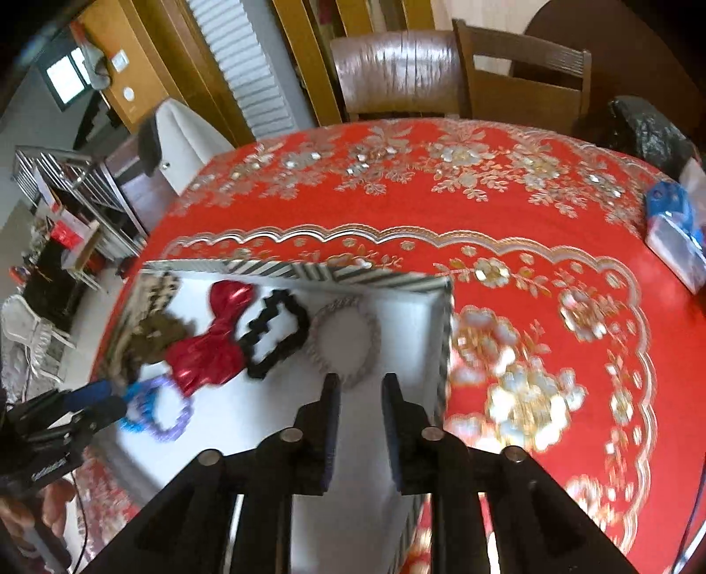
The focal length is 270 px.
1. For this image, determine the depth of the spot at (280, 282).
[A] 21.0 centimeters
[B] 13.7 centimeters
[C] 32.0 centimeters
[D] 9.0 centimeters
A
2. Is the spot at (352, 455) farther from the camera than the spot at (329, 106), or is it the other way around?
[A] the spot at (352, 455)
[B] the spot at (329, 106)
B
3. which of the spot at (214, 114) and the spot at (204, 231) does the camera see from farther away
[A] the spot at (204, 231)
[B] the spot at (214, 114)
B
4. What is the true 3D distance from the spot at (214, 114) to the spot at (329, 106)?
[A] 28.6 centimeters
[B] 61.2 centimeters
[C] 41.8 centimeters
C
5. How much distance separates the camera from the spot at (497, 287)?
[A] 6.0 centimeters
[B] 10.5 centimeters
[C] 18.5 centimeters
C
